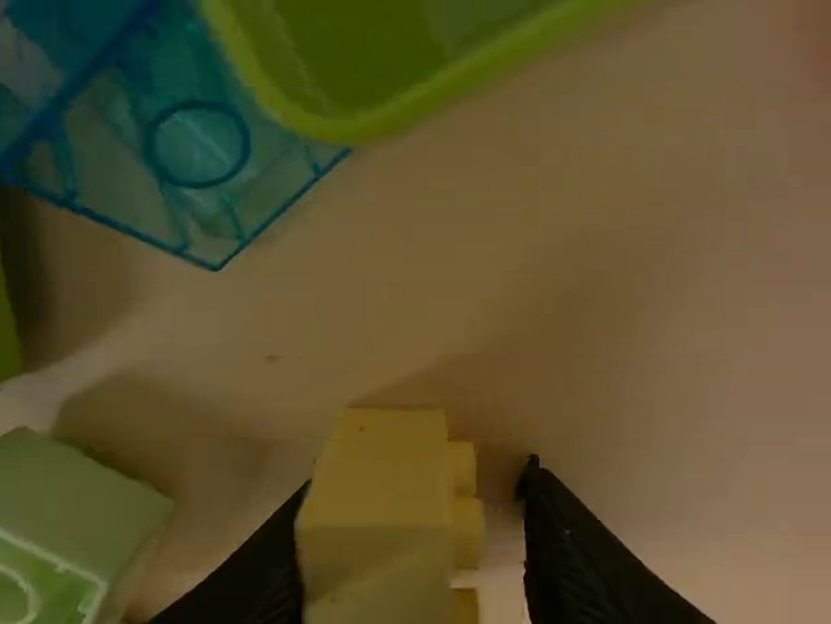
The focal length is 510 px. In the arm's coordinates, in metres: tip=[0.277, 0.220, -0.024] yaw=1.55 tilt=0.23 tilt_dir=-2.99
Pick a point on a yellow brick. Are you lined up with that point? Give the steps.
Yellow brick: pixel (378, 514)
Spot straight below the gripper: (429, 491)
Gap right in the picture ≈ -0.005 m
Gap up in the picture ≈ 0.016 m (measured parallel to the ground, though from here the point appears below the landing spot)
Picture right, in the arm's axes = (cos(yaw), sin(yaw)) = (cos(1.55), sin(1.55)) = (0.021, 1.000)
Picture up, in the arm's axes = (-sin(yaw), cos(yaw)) = (-1.000, 0.021)
Move = gap right × picture right + gap up × picture up = -0.005 × (0.021, 1.000) + 0.016 × (-1.000, 0.021) = (-0.016, -0.005) m
Goal = tip + move = (0.277, 0.220) + (-0.016, -0.005) = (0.261, 0.215) m
Distance to move = √((-0.016)² + (-0.005)²) = 0.017 m
Lined up (within 0.02 m)? 0.017 < 0.02, so yes
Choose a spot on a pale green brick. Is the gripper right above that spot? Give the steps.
Pale green brick: pixel (78, 514)
Spot straight below the gripper: (429, 491)
Gap right in the picture ≈ -0.059 m
Gap up in the picture ≈ 0.004 m
Picture right, in the arm's axes = (cos(yaw), sin(yaw)) = (cos(1.55), sin(1.55)) = (0.021, 1.000)
Picture up, in the arm's axes = (-sin(yaw), cos(yaw)) = (-1.000, 0.021)
Move = gap right × picture right + gap up × picture up = -0.059 × (0.021, 1.000) + 0.004 × (-1.000, 0.021) = (-0.005, -0.059) m
Goal = tip + move = (0.277, 0.220) + (-0.005, -0.059) = (0.272, 0.161) m
Distance to move = √((-0.005)² + (-0.059)²) = 0.059 m
Lined up (within 0.02 m)? 0.059 ≥ 0.02, so no
